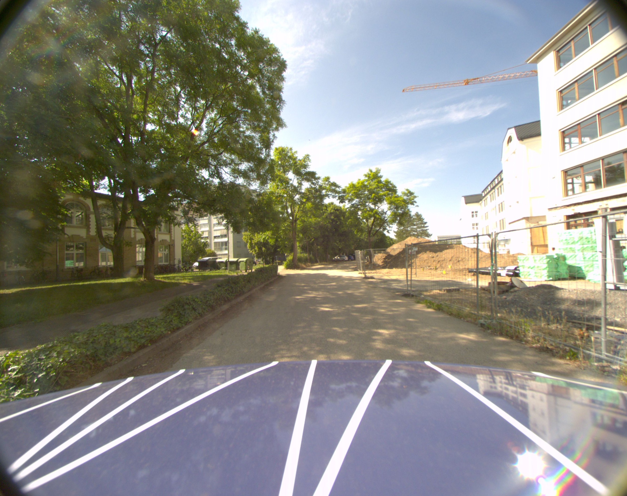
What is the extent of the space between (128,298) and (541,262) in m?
19.4

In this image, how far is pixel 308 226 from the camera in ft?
98.7

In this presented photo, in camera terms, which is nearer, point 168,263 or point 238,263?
point 238,263

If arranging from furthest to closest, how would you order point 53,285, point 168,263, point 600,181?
point 168,263
point 600,181
point 53,285

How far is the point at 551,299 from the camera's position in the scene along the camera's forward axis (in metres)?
6.00

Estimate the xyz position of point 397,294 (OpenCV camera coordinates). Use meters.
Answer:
(3.55, 1.90, 9.41)

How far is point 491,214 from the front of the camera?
59223mm

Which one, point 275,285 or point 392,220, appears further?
point 392,220

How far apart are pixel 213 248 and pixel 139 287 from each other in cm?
4719

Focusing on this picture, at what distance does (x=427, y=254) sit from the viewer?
2197 cm

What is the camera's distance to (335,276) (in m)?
17.7

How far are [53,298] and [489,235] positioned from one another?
79.8 metres

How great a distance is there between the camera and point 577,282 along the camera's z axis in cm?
1123

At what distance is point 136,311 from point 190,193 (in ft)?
12.8

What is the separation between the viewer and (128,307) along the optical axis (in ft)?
23.9

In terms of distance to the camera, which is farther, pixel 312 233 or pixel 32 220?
pixel 312 233

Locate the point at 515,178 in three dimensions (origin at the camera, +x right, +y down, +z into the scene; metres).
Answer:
(30.57, -10.93, 33.46)

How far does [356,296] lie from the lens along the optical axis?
31.1 feet

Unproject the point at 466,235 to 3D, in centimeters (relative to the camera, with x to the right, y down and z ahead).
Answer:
(5048, -505, 7318)

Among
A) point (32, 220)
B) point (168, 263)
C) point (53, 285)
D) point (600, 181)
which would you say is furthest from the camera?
point (168, 263)

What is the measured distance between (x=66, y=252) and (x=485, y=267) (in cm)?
3348

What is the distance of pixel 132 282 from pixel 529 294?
64.5 feet

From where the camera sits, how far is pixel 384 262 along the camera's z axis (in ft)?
93.9
